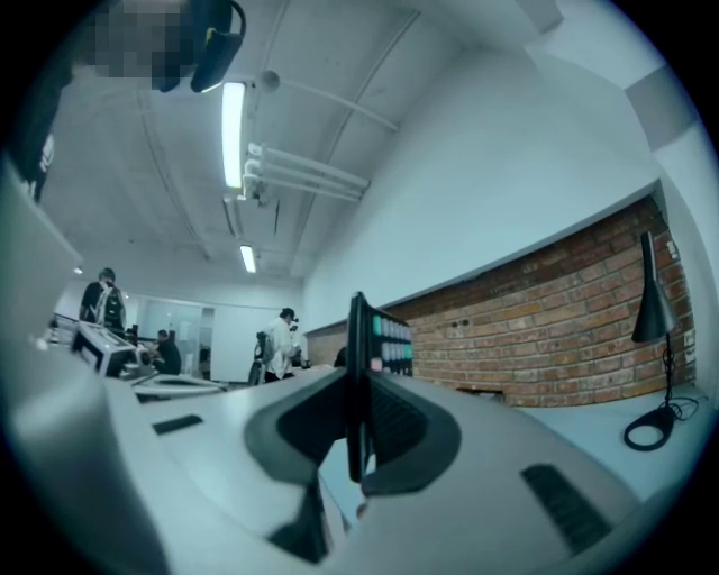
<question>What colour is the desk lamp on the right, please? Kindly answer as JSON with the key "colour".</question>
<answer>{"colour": "black"}</answer>
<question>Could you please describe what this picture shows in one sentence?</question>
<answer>A fisheye view from a gripper shows a bright indoor workspace with white tables, a partly brick wall, a desk lamp and several people in the background.</answer>
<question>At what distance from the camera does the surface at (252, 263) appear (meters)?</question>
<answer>Around 3.28 metres</answer>
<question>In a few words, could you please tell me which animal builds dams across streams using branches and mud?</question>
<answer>The beaver</answer>
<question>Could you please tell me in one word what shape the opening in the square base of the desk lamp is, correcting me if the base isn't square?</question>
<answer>Round</answer>
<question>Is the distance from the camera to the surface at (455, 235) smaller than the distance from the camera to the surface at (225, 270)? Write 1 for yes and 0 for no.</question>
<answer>1</answer>
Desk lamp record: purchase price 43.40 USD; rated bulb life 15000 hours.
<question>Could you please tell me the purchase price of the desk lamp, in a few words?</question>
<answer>43.40 USD</answer>
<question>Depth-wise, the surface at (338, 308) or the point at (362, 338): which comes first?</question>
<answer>The point at (362, 338)</answer>
